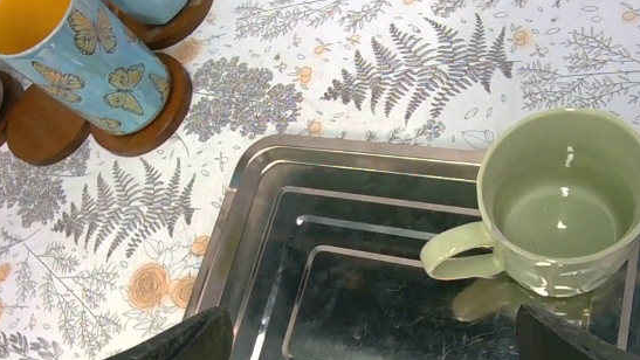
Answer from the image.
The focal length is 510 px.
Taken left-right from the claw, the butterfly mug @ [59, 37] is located 22.7 cm to the left.
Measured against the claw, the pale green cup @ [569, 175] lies right.
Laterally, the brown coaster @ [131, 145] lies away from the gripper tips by 22.5 cm to the left.
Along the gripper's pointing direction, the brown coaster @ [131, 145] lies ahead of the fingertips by 29.5 cm.
